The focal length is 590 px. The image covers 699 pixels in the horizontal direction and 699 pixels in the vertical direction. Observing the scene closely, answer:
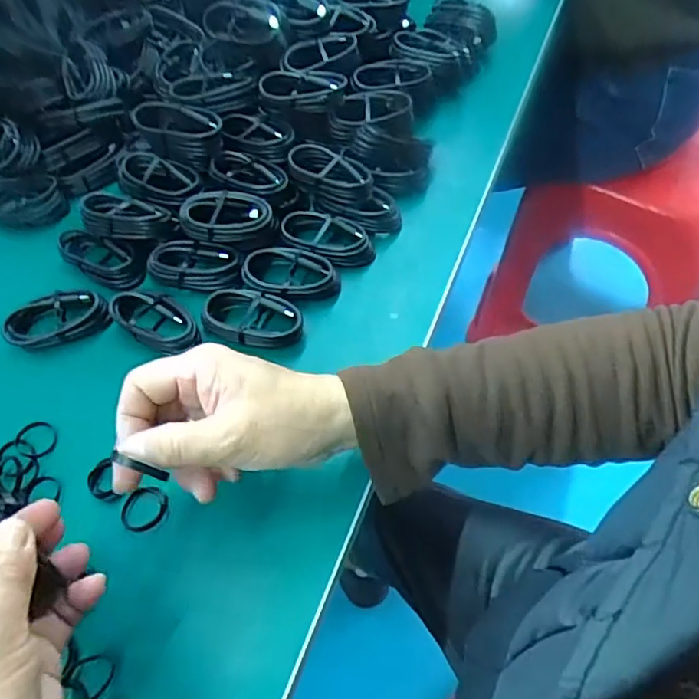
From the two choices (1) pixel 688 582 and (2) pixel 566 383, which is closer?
(1) pixel 688 582

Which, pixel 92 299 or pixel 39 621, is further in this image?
pixel 92 299

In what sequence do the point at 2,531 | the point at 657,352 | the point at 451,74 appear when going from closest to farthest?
the point at 2,531 < the point at 657,352 < the point at 451,74

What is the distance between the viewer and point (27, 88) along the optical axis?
498 millimetres

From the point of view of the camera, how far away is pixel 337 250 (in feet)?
1.484

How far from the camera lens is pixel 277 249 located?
1.464ft

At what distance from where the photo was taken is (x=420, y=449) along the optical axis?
325mm

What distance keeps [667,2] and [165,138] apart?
59.1 cm

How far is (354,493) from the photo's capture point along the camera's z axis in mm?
375

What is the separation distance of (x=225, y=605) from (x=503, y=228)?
0.818m

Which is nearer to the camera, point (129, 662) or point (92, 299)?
point (129, 662)

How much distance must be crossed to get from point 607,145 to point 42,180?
68.0cm

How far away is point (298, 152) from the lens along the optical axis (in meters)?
0.475

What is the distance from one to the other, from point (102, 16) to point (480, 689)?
0.639m

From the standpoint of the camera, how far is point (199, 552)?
13.99 inches

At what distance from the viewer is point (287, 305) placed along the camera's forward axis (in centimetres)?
41.7

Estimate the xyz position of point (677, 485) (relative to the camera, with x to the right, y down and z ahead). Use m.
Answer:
(0.099, 0.041, 0.179)

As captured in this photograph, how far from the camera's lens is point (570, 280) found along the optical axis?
1329 millimetres

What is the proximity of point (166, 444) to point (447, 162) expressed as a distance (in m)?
0.358

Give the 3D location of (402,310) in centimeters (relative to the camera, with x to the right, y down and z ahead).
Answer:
(3.9, -2.9, 43.0)

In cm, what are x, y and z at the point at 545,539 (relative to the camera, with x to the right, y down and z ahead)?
(16.8, 16.4, 51.0)

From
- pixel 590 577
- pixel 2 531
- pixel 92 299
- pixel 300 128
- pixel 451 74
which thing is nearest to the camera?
pixel 590 577
